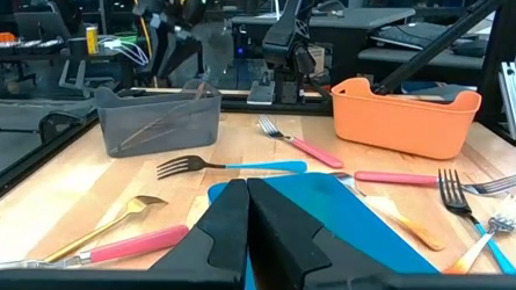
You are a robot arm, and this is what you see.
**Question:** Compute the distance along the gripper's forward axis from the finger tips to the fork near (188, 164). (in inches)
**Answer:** 15.0 inches.

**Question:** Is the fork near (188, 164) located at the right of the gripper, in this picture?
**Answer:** No.

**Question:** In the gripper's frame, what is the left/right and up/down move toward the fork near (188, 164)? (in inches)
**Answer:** 1.6 inches left; 6.7 inches down.

